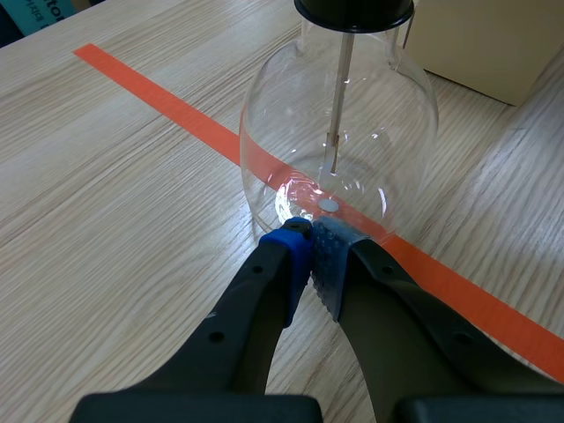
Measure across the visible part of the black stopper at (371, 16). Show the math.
Physical size ≈ 3.5 cm
Endpoints: (303, 16), (411, 16)
Size in pixels = 411 − 303 = 108 px
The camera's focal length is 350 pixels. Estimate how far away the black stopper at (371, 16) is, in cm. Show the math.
Depth = focal length × physical size ÷ size in pixels = 350 × 3.5 ÷ 108 = 11.3 cm
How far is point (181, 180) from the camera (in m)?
0.223
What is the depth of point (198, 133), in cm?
24.6
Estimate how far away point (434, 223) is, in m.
0.200
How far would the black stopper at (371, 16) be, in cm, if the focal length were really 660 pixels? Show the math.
Depth = focal length × physical size ÷ size in pixels = 660 × 3.5 ÷ 108 = 21.4 cm
